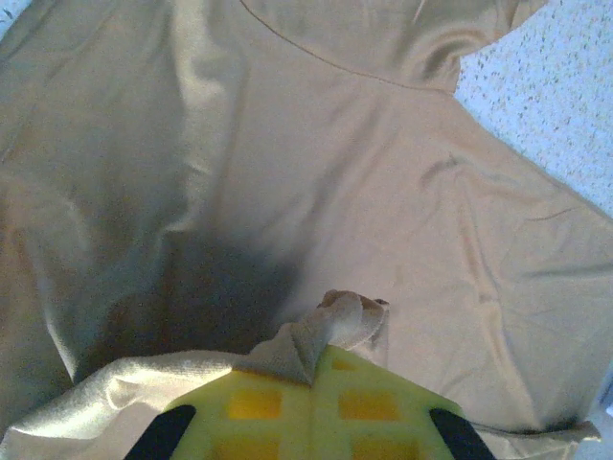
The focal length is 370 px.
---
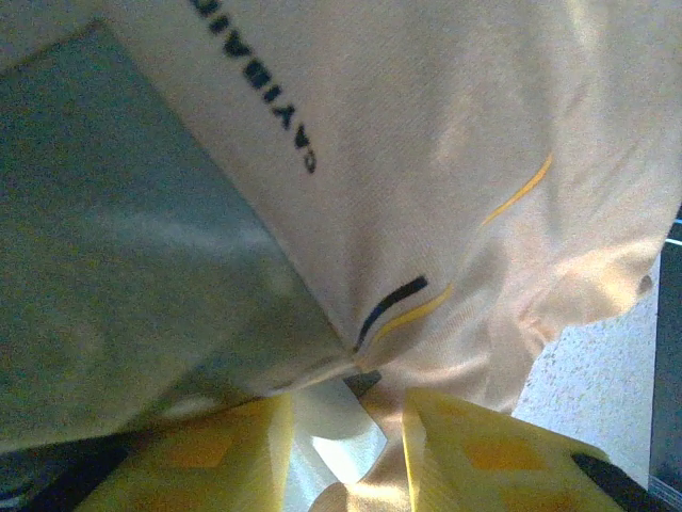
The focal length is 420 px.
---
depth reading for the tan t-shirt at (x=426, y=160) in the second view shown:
81 mm.
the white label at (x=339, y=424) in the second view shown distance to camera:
97 mm.
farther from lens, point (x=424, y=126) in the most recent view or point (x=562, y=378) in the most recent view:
Point (x=562, y=378) in the most recent view.
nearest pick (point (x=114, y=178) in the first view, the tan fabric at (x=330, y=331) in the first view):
The tan fabric at (x=330, y=331) in the first view.
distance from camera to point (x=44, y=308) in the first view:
164 mm.
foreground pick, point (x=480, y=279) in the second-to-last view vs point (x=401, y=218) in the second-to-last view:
Point (x=401, y=218) in the second-to-last view.
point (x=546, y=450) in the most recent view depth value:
63 mm.
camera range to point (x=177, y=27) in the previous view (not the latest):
158 mm.
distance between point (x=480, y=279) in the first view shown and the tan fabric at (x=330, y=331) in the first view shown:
237 mm.
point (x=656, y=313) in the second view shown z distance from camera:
295 mm.
